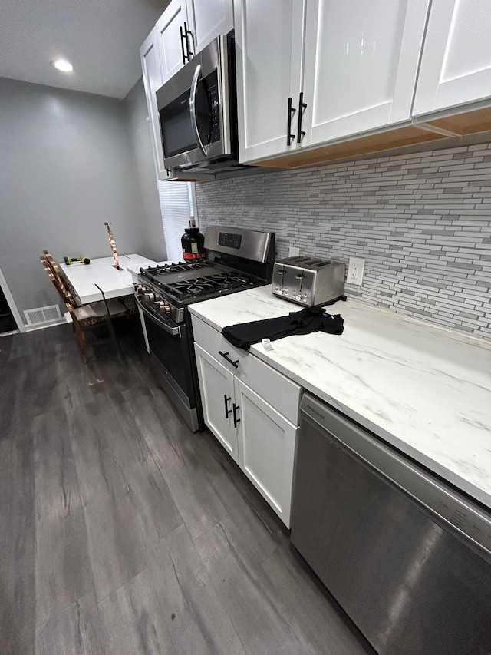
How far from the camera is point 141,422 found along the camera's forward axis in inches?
74.9

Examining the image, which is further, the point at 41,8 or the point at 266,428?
the point at 41,8

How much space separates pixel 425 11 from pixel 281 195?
972 millimetres

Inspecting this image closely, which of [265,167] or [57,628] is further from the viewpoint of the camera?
[265,167]

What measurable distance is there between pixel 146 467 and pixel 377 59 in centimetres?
199

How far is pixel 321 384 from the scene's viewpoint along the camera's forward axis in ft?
2.52

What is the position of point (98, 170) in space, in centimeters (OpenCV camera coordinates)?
(-183, -196, 335)

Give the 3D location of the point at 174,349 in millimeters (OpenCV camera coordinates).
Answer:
(-427, 129, 1622)

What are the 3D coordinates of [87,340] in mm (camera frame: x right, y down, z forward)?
(-1787, 147, 3041)

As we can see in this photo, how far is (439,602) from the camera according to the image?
60cm

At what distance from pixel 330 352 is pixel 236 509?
991 mm

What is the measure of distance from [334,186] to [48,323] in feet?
12.2

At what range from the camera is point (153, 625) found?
38.8 inches

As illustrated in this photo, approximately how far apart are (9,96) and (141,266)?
2115 millimetres

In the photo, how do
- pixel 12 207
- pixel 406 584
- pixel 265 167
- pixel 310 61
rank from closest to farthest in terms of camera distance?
1. pixel 406 584
2. pixel 310 61
3. pixel 265 167
4. pixel 12 207

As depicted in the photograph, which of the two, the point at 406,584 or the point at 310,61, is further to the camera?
the point at 310,61

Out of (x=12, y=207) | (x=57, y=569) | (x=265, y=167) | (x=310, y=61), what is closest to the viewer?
(x=310, y=61)

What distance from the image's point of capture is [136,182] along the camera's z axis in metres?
3.62

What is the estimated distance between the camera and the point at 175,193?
8.72ft

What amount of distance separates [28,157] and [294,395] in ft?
12.7

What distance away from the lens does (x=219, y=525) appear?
1.29 metres

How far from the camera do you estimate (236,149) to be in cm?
129

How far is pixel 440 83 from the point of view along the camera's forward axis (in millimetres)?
622
